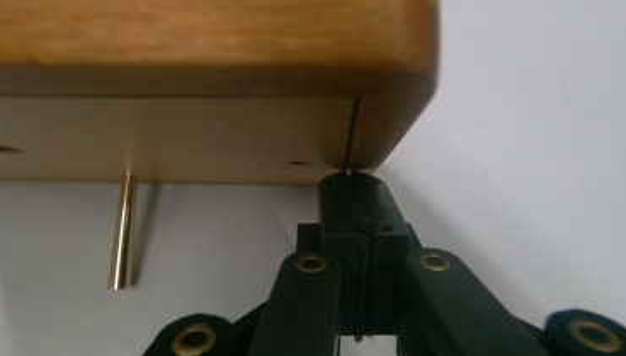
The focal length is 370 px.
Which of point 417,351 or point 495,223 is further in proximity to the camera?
point 495,223

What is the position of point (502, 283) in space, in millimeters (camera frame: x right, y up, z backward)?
(68, -38, -132)

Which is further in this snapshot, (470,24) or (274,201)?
(470,24)

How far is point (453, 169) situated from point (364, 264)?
3.80 inches

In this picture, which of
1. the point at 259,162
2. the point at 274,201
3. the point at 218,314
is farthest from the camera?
the point at 274,201

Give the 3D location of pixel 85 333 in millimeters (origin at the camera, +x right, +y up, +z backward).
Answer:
(-79, -54, -129)

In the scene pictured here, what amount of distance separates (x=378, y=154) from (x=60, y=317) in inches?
5.01

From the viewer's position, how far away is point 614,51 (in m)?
0.19

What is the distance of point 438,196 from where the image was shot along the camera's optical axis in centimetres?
15.0

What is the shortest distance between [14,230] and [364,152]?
0.15 metres

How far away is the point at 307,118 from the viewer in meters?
0.06

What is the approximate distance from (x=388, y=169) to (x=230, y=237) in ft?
0.23

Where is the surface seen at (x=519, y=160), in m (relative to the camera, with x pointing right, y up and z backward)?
(0.089, 0.007, -0.157)

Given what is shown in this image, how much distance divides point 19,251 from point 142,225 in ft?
0.15

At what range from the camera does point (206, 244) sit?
144mm

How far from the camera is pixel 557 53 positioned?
18.8 cm

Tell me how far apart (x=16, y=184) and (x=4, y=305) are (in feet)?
0.17

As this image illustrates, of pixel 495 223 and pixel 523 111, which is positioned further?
pixel 523 111

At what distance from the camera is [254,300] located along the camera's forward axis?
13.3 cm

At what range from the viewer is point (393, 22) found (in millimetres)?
45

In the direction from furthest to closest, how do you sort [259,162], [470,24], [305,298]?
[470,24] → [259,162] → [305,298]

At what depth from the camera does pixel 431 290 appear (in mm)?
62

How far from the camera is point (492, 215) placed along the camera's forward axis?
0.14 metres
